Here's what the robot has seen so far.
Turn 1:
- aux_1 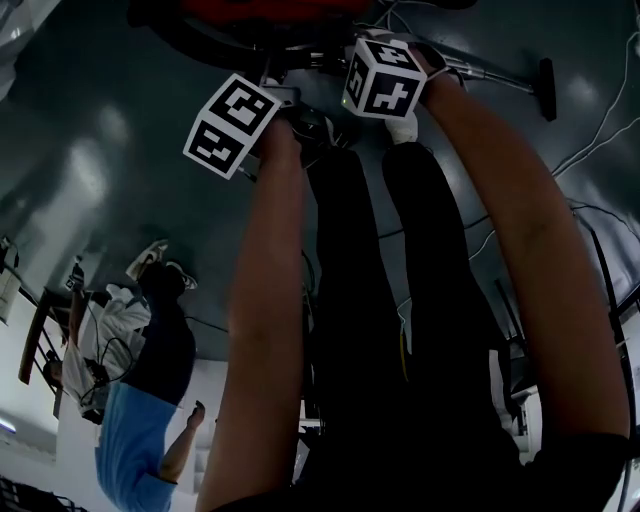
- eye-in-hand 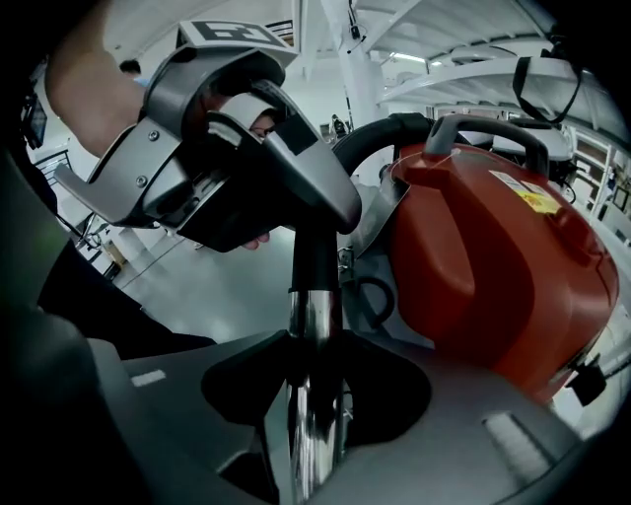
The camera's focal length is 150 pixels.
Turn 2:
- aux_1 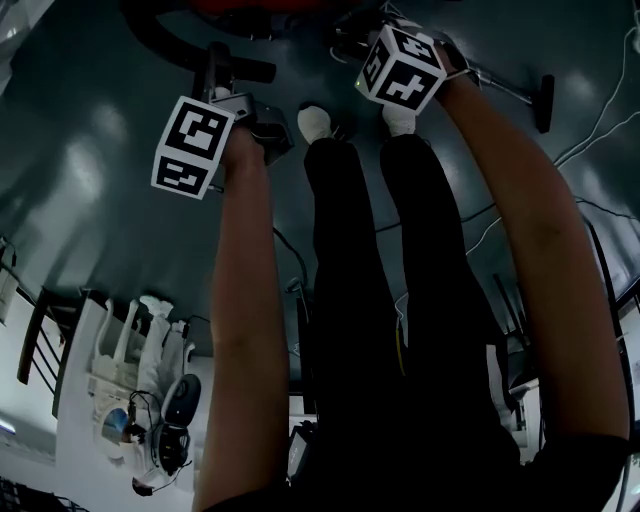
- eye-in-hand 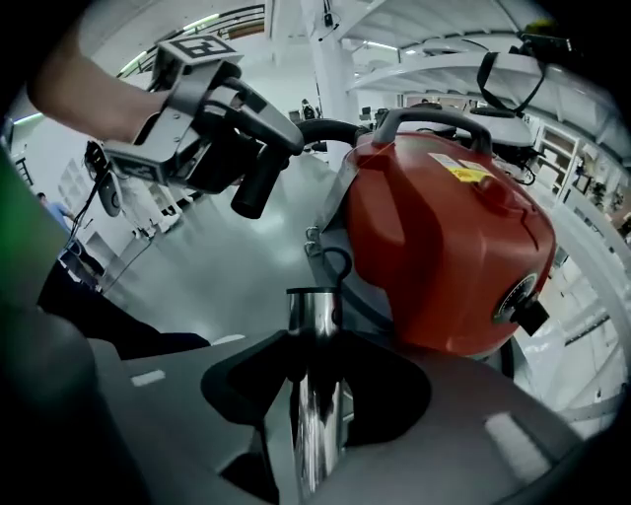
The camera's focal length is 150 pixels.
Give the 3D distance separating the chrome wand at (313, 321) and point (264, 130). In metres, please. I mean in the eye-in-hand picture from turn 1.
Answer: 0.107m
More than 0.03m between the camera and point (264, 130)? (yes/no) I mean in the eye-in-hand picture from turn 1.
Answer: Yes
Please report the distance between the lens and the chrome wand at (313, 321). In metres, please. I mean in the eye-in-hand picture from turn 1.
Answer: 0.086m
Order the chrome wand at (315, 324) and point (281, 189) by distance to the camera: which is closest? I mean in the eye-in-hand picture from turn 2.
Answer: The chrome wand at (315, 324)
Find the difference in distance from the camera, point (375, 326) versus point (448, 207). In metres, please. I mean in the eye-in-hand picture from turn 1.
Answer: 0.030m
